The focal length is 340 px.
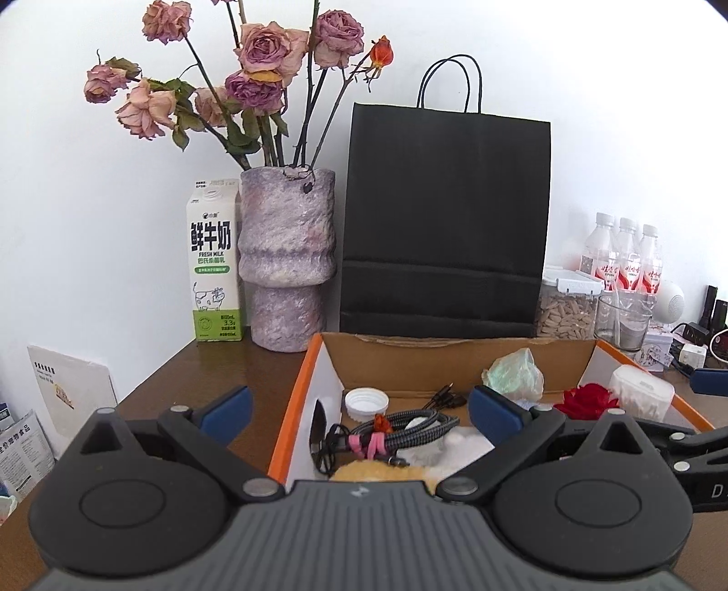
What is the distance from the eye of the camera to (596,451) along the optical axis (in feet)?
0.204

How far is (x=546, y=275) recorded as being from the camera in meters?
0.421

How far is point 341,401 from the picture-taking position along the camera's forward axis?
324 millimetres

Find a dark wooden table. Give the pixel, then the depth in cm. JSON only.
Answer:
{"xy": [191, 378], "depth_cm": 36.7}

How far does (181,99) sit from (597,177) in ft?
2.112

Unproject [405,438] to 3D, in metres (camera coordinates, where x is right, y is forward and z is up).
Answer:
(0.030, 0.217, -0.091)

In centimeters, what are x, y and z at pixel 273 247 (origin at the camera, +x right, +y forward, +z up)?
(-10.4, 39.3, 6.7)

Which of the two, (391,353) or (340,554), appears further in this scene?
(391,353)

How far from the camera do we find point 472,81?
426mm

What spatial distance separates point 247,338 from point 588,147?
2.099 ft

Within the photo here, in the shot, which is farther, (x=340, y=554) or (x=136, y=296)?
(x=136, y=296)

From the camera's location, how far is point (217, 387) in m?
0.353

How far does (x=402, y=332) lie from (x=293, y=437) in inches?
10.41

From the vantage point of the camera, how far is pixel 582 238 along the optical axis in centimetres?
48.2

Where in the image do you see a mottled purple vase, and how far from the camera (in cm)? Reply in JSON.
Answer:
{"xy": [287, 263], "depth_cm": 40.3}

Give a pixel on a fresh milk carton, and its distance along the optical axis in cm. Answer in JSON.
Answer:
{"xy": [214, 263], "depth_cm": 43.9}

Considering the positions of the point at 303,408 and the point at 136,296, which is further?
the point at 136,296

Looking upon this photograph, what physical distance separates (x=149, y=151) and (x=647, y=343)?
90.1 centimetres

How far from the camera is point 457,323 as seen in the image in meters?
0.420

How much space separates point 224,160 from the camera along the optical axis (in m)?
0.490
